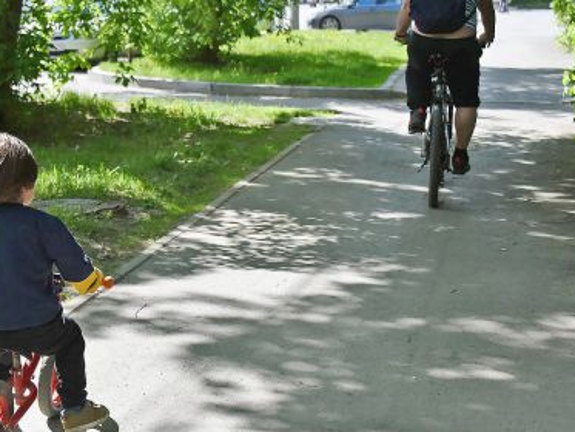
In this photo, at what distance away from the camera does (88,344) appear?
574cm

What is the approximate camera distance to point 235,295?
21.5 ft

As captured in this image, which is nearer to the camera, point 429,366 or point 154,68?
point 429,366

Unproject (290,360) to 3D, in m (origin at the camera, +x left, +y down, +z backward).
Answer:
(-0.01, 0.70, -5.47)

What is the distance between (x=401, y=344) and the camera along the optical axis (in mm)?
5642

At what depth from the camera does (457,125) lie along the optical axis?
28.1 feet

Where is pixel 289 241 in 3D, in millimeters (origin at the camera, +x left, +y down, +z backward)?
(-11, 177, -7842)

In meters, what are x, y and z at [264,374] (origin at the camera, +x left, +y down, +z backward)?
(0.11, 0.74, -5.29)

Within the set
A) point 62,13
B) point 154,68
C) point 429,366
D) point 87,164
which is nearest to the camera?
point 429,366

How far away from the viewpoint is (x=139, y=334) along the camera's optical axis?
589cm

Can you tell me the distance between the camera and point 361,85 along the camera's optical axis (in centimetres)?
1812

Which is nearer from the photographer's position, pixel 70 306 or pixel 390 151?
pixel 70 306

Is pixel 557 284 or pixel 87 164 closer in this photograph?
pixel 557 284

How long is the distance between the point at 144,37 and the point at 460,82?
19.6 ft

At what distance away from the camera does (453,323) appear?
234 inches

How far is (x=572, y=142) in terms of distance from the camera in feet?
39.8

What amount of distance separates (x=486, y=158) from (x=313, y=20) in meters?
30.7

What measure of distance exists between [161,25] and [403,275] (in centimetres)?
1424

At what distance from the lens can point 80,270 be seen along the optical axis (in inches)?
171

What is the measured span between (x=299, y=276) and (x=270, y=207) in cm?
207

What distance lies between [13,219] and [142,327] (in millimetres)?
1844

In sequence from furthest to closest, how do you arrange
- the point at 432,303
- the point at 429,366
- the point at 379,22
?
the point at 379,22 → the point at 432,303 → the point at 429,366

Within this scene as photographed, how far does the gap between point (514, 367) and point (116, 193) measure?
15.6ft
